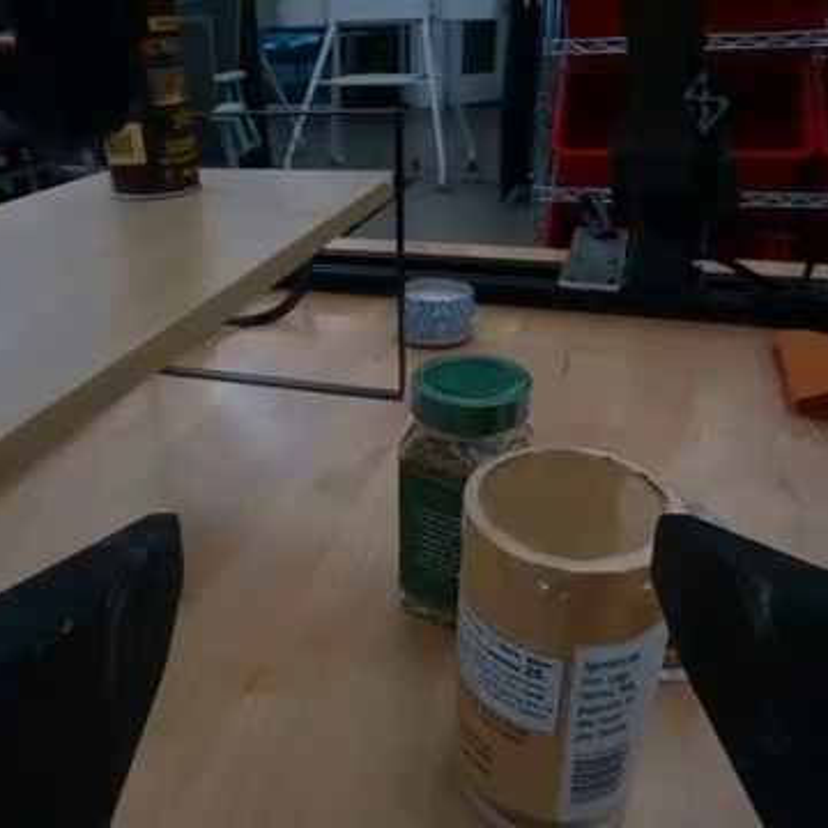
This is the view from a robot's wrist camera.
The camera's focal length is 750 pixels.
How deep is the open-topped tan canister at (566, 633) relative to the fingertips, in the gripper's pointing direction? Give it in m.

~0.062 m.

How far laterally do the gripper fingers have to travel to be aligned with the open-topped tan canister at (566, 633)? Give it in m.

Right: 0.043 m.

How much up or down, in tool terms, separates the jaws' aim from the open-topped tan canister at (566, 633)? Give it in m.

Down: 0.058 m.

